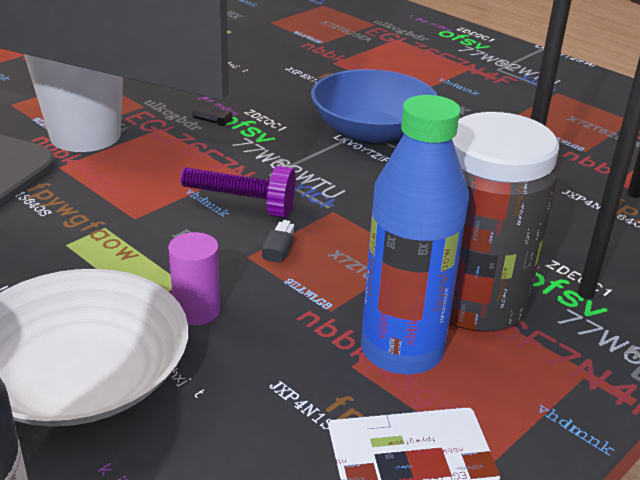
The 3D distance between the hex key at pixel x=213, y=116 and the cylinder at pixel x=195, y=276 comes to eleven inches.
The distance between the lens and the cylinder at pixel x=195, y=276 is twenty-one inches.
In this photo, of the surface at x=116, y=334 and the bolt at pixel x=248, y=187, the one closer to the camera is the surface at x=116, y=334.
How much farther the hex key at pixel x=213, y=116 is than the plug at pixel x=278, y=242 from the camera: seven inches.
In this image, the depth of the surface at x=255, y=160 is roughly twenty-nine inches.
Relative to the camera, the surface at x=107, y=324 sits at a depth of twenty-two inches.
